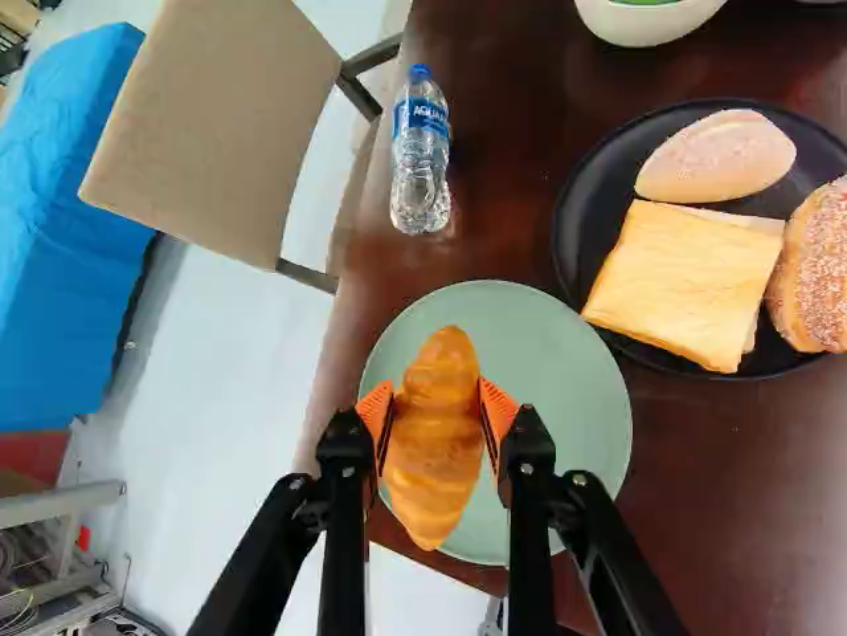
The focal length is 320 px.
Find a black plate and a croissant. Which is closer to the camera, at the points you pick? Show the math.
Black plate: pixel (598, 192), depth ~ 31.0 cm
Croissant: pixel (433, 457), depth ~ 15.5 cm
Depths: 15.5 < 31.0
Closer: croissant
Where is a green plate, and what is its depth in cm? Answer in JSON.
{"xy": [536, 347], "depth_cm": 29.9}
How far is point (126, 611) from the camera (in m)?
1.339
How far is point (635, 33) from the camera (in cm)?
29.9
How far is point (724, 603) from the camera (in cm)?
23.1
